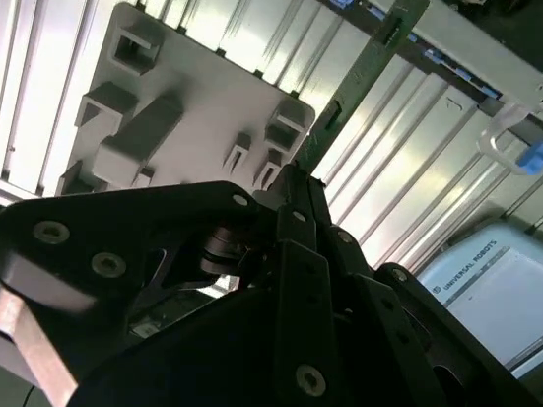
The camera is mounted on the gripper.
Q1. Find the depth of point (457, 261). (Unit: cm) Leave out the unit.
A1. 43.2

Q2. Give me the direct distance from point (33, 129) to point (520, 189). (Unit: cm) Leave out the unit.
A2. 53.0

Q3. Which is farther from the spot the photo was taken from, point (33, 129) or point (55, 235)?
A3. point (33, 129)

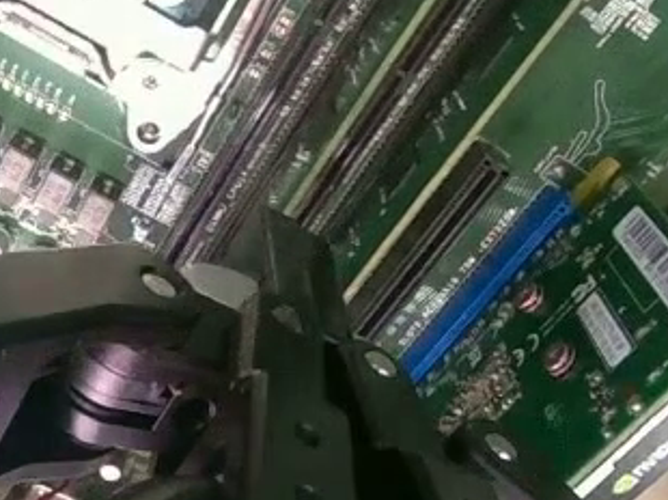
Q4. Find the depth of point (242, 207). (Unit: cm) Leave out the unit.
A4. 20.0

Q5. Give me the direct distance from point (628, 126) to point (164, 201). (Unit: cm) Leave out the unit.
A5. 10.4

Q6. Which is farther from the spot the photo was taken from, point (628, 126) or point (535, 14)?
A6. point (628, 126)

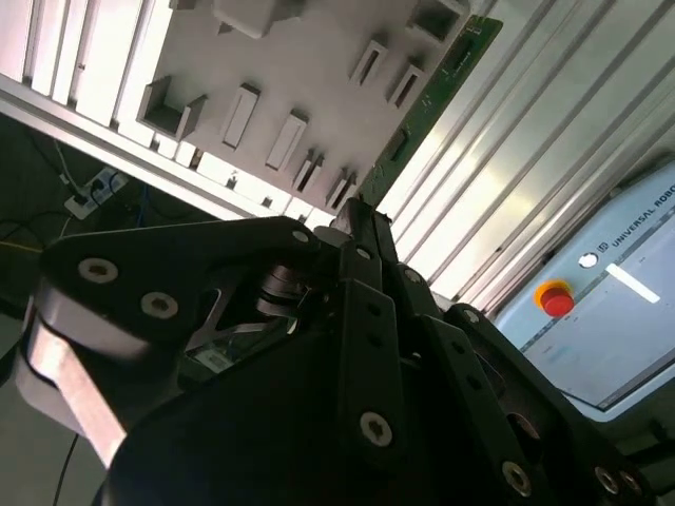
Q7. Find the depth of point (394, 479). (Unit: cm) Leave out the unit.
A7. 6.6

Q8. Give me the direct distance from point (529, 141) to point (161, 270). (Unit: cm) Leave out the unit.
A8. 38.4

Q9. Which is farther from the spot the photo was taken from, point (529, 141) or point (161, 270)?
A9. point (529, 141)

